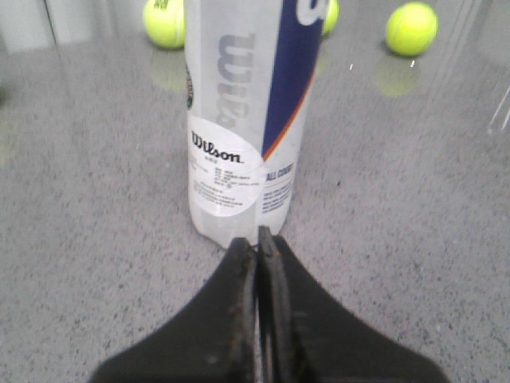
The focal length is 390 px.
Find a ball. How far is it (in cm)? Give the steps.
Position in the image: (411, 27)
Edge pixels: (388, 21), (434, 36)
Size in the image = sqrt((434 - 388)^2 + (36 - 21)^2) = 48 px
Real size ≈ 6.5 cm
Depth = focal length * real size / size in the image = 390 * 6.5 / 48 = 52.8 cm
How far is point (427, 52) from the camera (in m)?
0.58
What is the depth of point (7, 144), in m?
0.37
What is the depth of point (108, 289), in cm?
25.5
